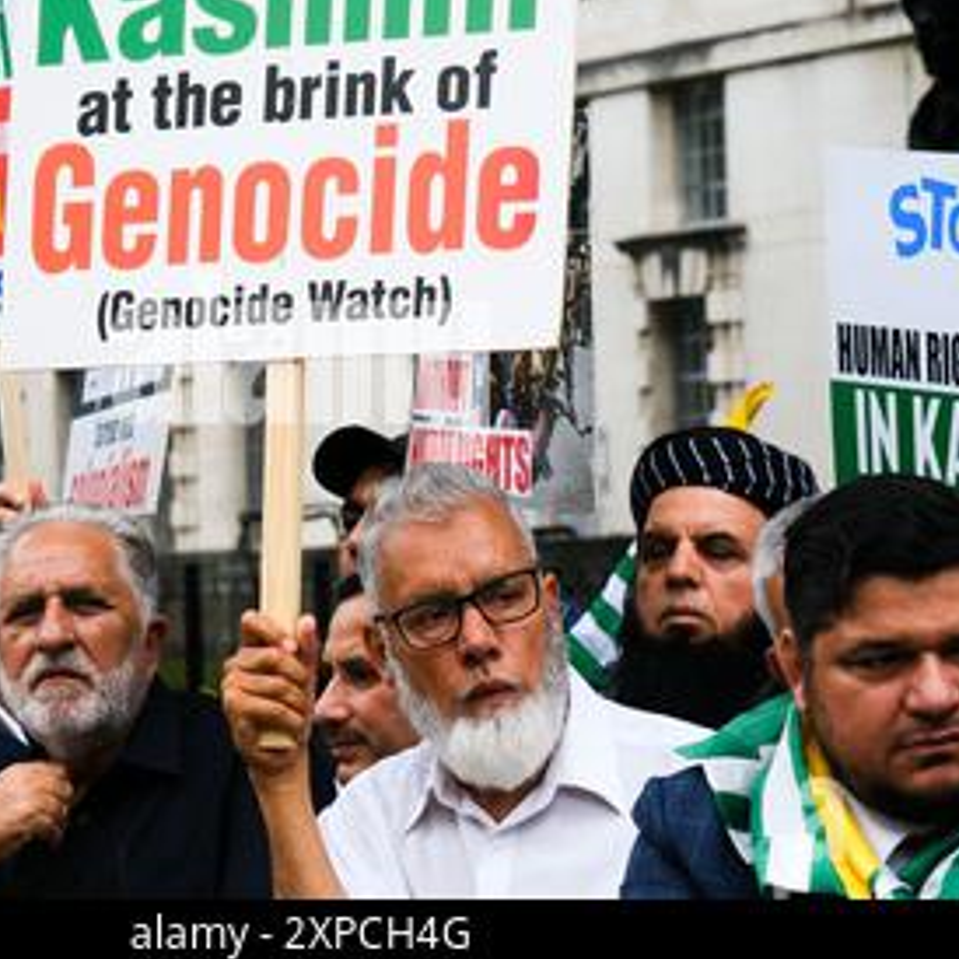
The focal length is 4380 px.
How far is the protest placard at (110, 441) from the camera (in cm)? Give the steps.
Opposite edges: (120, 367), (121, 511)
Actual span ≈ 35.0 cm
Apparent span = sqrt((121 - 120)^2 + (511 - 367)^2) = 144 px
Depth = focal length * actual span / apparent span = 4380 * 35.0 / 144 = 1064.6 cm
